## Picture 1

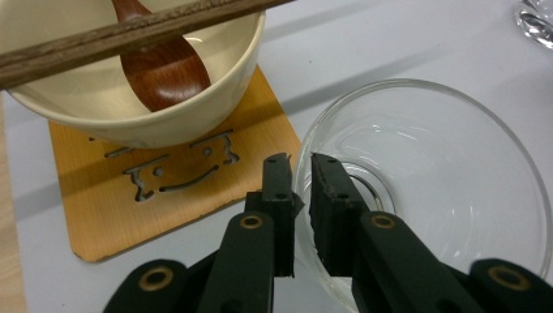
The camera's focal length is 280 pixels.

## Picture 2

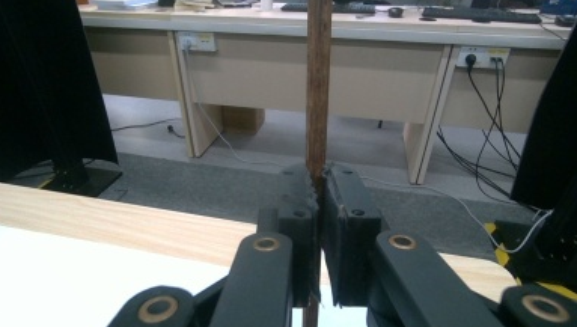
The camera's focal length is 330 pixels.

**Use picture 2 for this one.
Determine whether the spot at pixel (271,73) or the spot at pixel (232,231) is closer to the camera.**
the spot at pixel (232,231)

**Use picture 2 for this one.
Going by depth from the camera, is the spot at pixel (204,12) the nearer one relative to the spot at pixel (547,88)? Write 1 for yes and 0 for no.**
0

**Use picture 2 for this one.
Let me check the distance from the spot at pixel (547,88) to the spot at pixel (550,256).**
61 cm

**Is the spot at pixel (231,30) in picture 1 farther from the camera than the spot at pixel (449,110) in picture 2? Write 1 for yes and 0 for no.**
0

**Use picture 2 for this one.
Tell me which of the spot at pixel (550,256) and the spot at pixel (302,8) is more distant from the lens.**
the spot at pixel (302,8)

